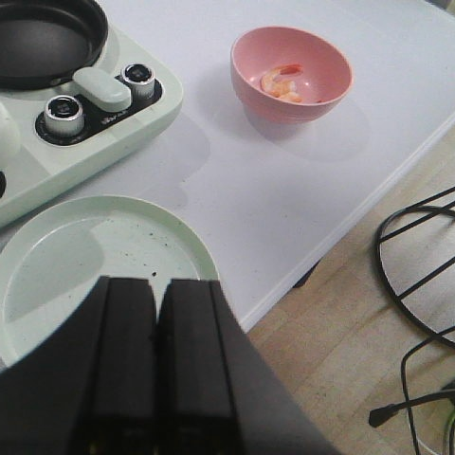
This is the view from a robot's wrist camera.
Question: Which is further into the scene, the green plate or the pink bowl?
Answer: the pink bowl

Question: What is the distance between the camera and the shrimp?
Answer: 55.1 cm

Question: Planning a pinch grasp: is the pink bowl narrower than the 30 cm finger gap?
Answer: yes

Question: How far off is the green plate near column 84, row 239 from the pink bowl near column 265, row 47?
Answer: 32.4 cm

